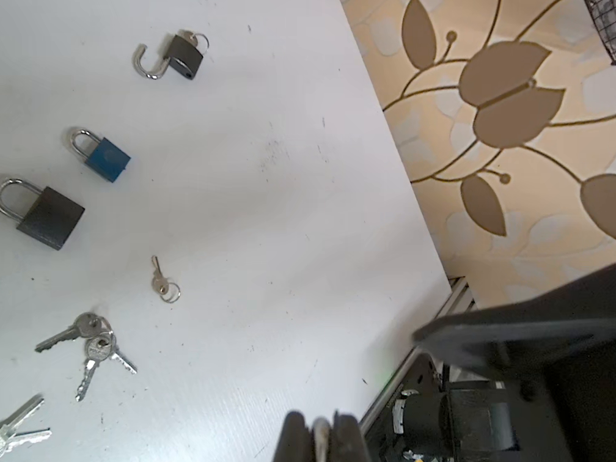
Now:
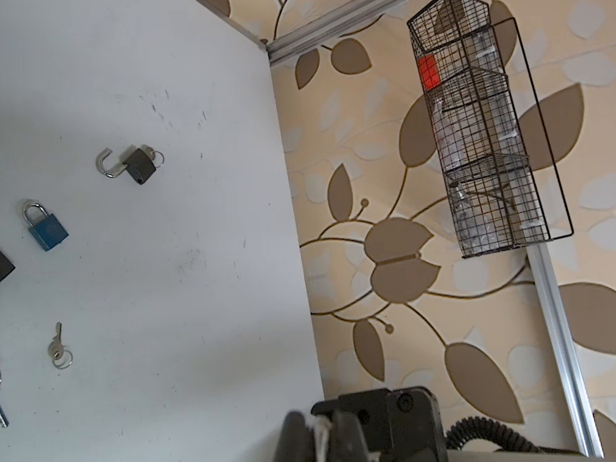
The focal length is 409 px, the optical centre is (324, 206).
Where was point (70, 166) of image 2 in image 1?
[105, 76]
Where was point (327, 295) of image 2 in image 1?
[424, 158]
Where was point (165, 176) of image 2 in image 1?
[216, 62]
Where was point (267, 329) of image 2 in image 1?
[370, 209]
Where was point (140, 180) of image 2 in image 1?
[189, 74]
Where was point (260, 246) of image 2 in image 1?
[341, 120]
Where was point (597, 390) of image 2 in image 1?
out of view
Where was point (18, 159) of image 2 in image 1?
[41, 81]
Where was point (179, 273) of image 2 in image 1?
[263, 171]
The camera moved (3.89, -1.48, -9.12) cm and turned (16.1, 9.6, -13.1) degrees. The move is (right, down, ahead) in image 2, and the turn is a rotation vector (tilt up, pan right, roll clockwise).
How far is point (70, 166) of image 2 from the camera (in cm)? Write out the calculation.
Match in image 1: (105, 76)
Lens distortion: small, but non-square pixels can throw off triangulation
Estimated depth ≈ 42.1 cm
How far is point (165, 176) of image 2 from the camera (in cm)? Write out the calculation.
Match in image 1: (216, 62)
Lens distortion: small, but non-square pixels can throw off triangulation
Estimated depth ≈ 53.1 cm
